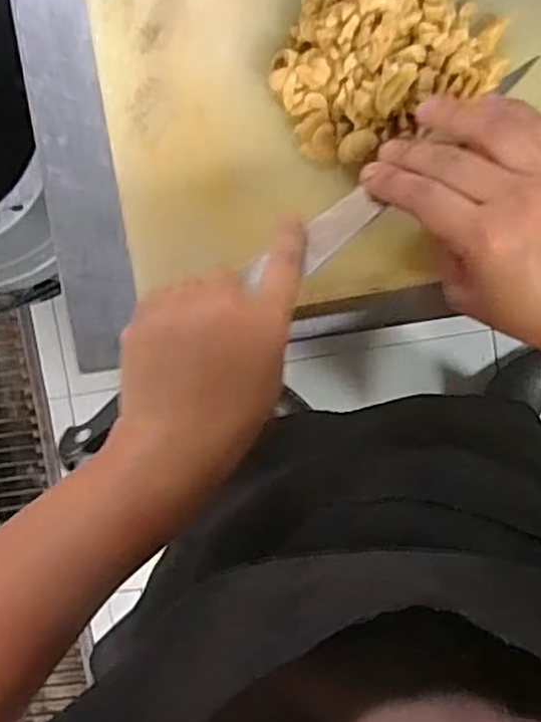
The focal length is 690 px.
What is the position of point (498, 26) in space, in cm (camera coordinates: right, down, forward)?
(12.7, -18.2, 41.6)

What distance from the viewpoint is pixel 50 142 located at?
465mm

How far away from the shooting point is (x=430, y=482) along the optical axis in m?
0.409

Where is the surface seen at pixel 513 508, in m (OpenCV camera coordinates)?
(0.146, 0.093, 0.409)

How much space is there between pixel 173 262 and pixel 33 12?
0.615 ft

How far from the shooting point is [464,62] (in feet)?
1.310

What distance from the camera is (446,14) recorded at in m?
0.408

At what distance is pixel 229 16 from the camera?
43.9cm

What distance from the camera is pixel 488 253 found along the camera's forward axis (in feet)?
1.058

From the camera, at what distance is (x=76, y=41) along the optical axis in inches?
18.18

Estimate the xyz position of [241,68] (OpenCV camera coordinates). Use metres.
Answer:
(-0.019, -0.170, 0.438)

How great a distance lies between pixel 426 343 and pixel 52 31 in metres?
0.944

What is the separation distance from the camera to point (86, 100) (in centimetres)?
46.2

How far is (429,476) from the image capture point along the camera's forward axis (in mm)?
421
